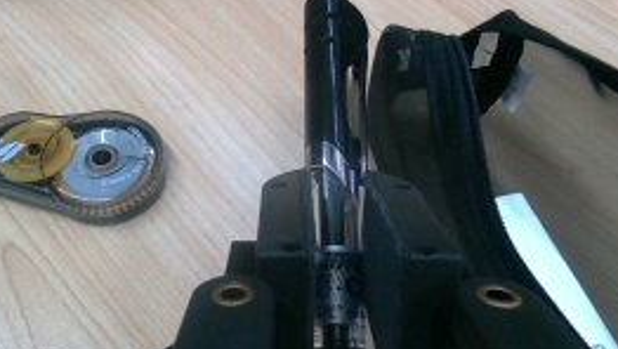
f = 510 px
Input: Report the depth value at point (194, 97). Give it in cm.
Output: approx. 24.4 centimetres
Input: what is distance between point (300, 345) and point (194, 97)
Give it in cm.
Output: approx. 18.3 centimetres
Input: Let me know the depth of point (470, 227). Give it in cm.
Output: approx. 13.5 centimetres
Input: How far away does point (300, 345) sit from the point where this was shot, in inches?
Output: approx. 3.2 inches
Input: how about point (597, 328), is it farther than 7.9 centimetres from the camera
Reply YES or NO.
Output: YES
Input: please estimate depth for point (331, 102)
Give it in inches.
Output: approx. 5.3 inches
